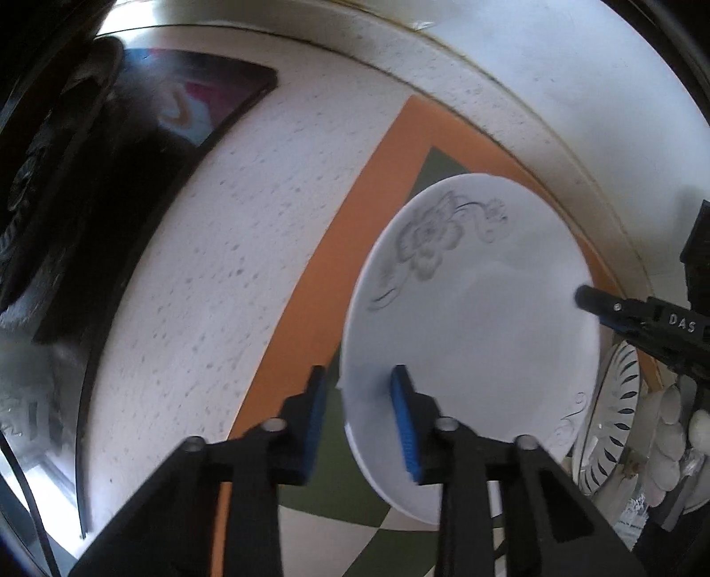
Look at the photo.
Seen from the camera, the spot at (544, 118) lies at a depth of 15.1 centimetres.
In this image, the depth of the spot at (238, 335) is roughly 12.2 centimetres.
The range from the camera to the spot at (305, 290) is 13.4 centimetres.
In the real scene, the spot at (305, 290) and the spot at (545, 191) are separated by 24.0 centimetres, point to point.
